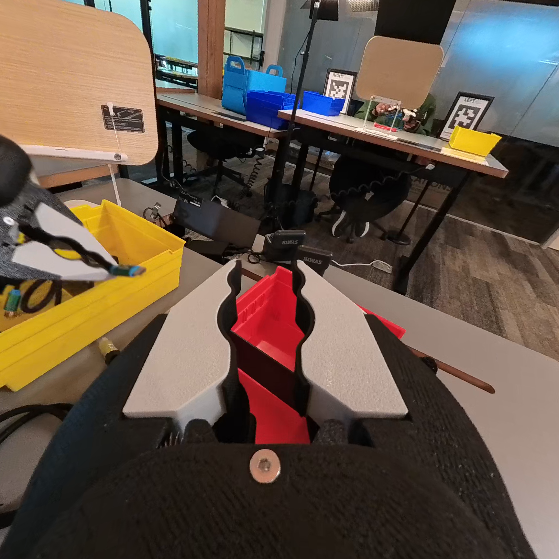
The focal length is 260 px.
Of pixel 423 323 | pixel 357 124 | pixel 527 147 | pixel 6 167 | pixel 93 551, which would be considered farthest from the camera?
pixel 527 147

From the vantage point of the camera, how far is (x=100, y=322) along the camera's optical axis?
0.358 m

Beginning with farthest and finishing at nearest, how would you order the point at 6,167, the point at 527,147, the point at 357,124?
the point at 527,147 → the point at 357,124 → the point at 6,167

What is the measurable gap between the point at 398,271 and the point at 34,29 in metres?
2.193

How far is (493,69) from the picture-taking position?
270.6cm

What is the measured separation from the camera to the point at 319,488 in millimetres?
47

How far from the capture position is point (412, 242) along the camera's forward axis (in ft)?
8.618

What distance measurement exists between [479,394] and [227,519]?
0.543 m

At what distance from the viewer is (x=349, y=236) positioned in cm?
232.9

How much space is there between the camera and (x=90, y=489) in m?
0.046

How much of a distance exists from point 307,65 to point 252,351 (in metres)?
4.040

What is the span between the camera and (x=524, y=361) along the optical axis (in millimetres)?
524

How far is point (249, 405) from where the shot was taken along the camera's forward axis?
13.40 inches

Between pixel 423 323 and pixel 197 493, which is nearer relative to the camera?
pixel 197 493

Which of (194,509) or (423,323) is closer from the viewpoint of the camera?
(194,509)

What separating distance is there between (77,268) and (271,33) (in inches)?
164.64

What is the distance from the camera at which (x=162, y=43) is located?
3912 mm

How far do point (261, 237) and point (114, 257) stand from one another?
349 millimetres

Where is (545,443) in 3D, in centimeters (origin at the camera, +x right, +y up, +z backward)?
(38.8, -24.1, -39.5)

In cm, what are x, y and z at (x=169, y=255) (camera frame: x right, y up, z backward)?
(-17.9, 3.8, -41.5)

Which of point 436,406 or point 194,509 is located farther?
point 436,406

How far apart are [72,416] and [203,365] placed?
1.27 inches

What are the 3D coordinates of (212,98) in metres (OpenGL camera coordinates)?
(-0.615, 1.626, -2.370)
